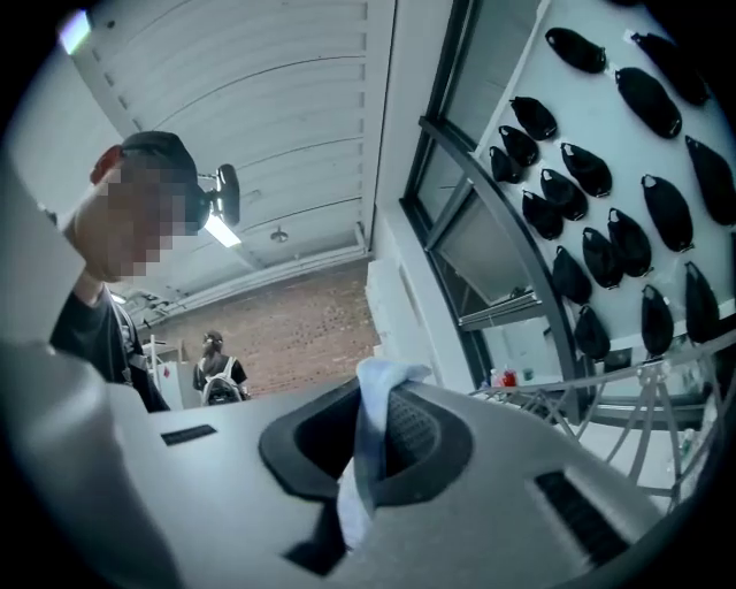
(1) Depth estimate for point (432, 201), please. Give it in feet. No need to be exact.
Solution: 5 feet
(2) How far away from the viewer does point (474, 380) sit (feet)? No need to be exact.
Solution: 4 feet
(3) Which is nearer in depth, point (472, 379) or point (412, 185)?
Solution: Point (472, 379)
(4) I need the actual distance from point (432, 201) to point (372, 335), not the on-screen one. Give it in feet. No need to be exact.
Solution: 6 feet
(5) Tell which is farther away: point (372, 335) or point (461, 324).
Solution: Point (372, 335)
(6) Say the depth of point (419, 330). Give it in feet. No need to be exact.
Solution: 5 feet
